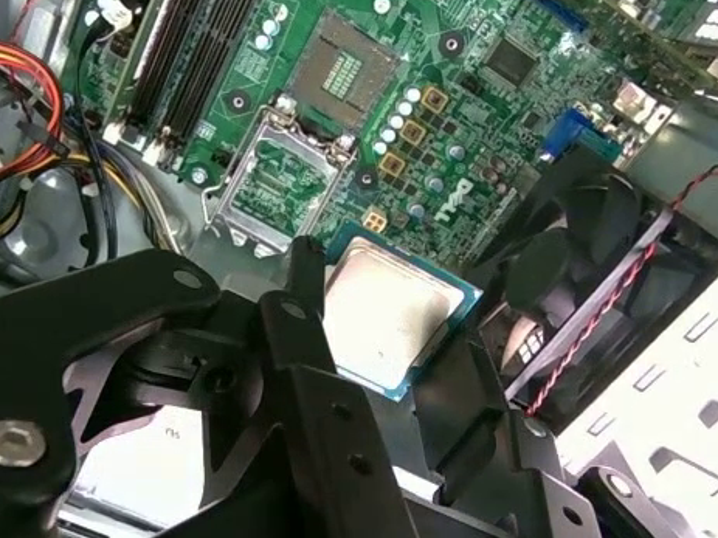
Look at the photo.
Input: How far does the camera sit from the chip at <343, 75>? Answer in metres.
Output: Roughly 0.294 metres from the viewpoint.
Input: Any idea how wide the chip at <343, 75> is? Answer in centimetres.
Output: My estimate is 4.2 centimetres.
